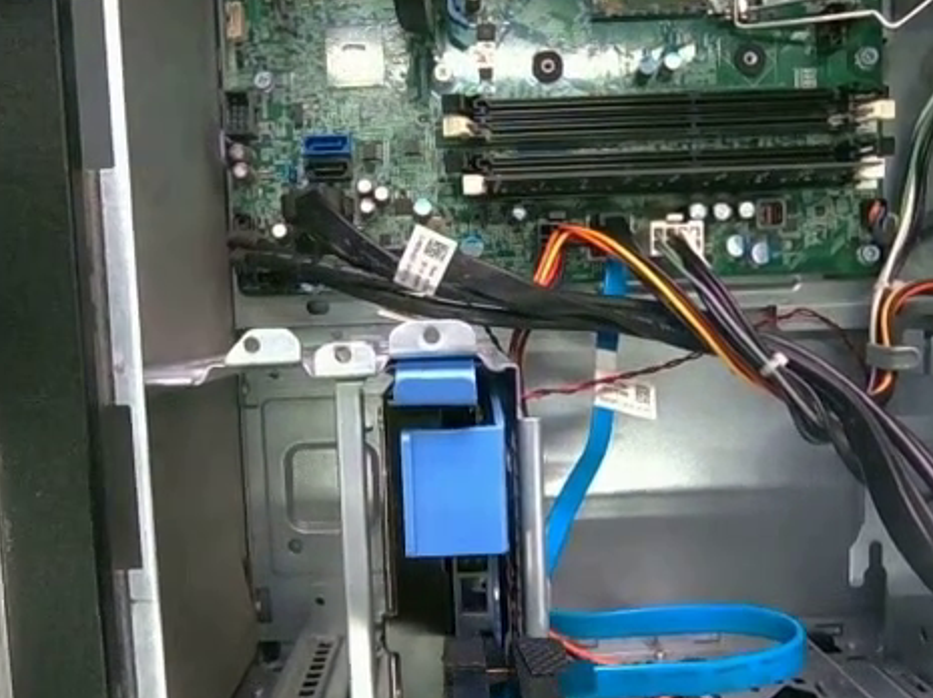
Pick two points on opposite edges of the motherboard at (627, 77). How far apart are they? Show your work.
Actual size ~ 24.4 cm
Edges: (223, 77), (881, 77)
Size in pixels = 881 - 223 = 658 px
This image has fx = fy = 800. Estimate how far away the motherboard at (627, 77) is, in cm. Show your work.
Depth = focal length * actual size / size in pixels = 800 * 24.4 / 658 = 29.7 cm
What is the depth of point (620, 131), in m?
0.289
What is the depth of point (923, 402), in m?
0.262
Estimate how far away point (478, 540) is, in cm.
16.3
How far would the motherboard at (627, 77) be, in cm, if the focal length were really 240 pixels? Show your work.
Depth = focal length * actual size / size in pixels = 240 * 24.4 / 658 = 8.9 cm
